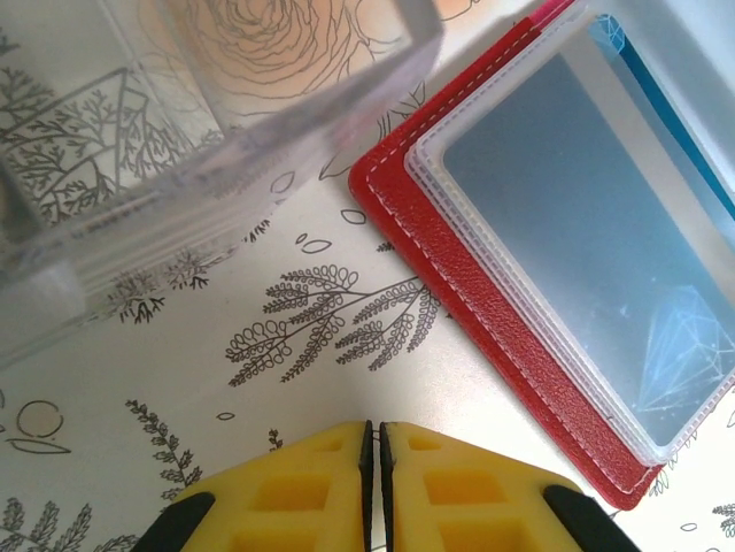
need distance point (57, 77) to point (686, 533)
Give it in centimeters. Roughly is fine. Around 18 cm.
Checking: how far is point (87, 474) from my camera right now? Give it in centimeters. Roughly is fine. Its depth is about 9 cm.
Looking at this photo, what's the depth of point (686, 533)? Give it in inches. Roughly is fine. Roughly 5 in.
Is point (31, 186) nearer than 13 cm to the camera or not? yep
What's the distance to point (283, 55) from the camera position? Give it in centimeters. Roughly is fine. Somewhere near 9 cm.
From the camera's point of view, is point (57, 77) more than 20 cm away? nope
